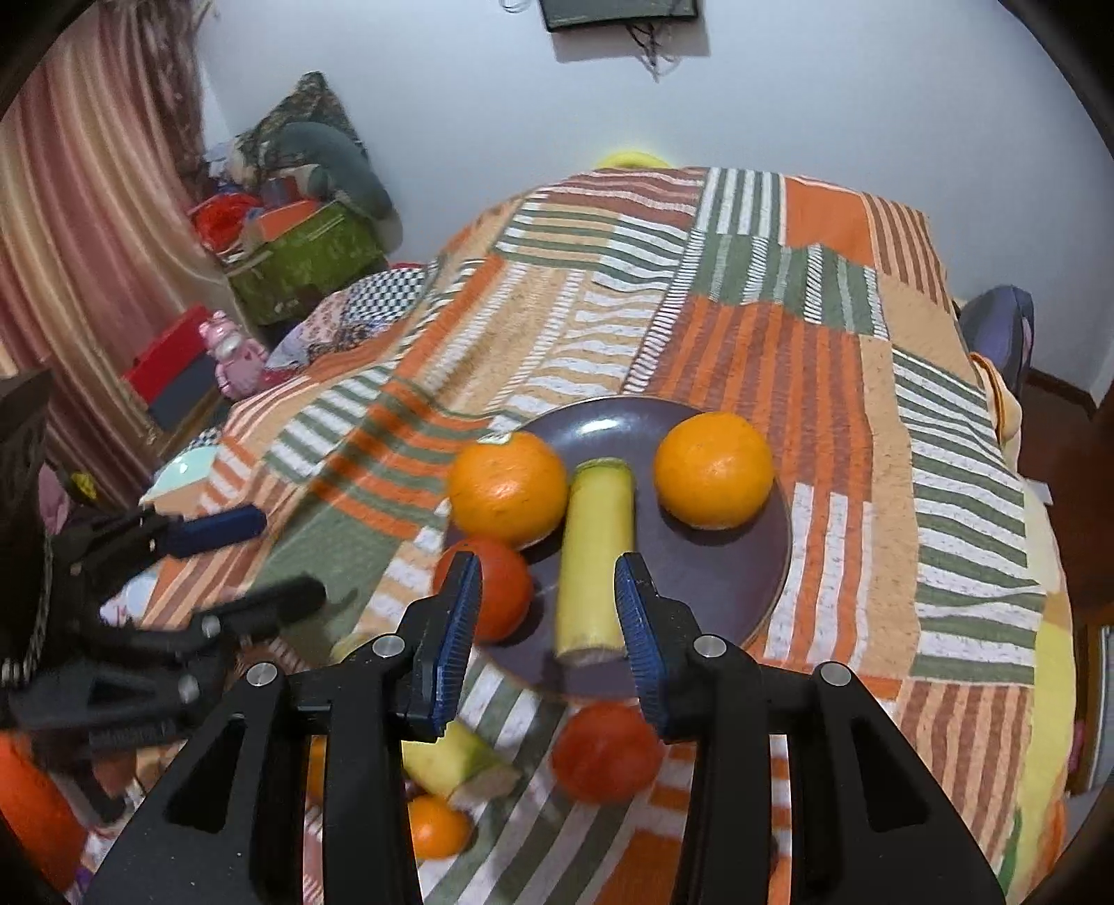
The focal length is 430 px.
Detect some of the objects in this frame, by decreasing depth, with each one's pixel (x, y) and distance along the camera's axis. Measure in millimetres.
- green storage box: [285, 278]; 1132 mm
- pink plush toy: [241, 360]; 760 mm
- striped patchwork bedspread: [819, 315]; 316 mm
- orange fruit: [512, 489]; 213 mm
- dark round plate: [731, 581]; 199 mm
- orange fruit: [715, 470]; 198 mm
- orange fruit: [507, 589]; 188 mm
- red tomato: [607, 752]; 136 mm

